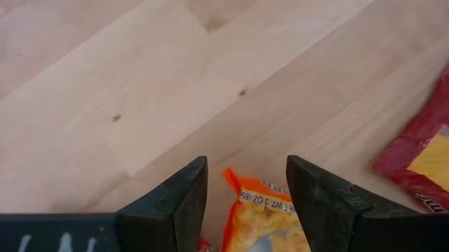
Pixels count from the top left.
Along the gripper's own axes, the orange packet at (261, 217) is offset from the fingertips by 0.8cm to the right, 2.6cm down and 0.4cm back.
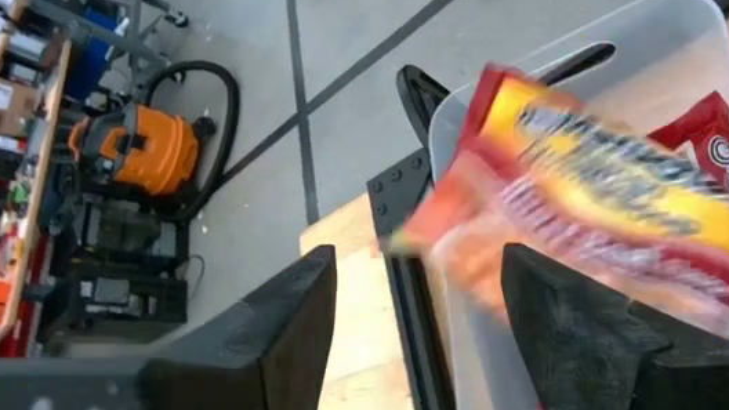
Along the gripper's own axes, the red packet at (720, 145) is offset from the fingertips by 13.7cm to the right, 0.8cm up and 9.4cm forward.
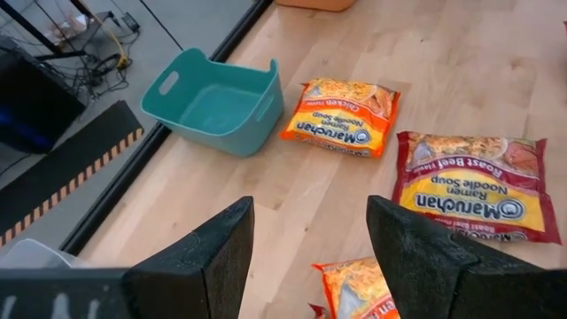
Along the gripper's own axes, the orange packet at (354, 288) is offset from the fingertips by 5.4cm to the right, 14.7cm down and 11.6cm forward.
